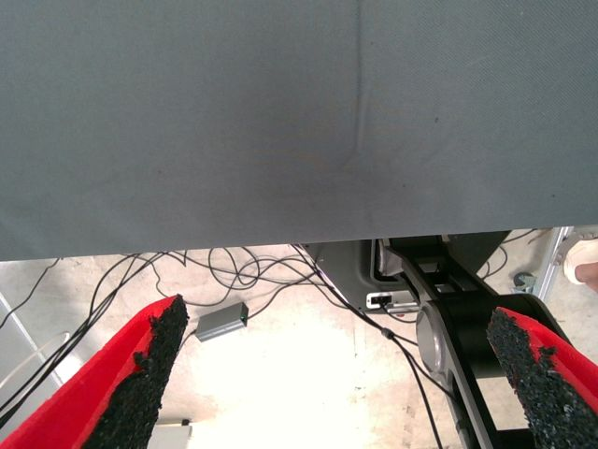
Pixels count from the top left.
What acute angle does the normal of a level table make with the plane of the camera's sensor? 59°.
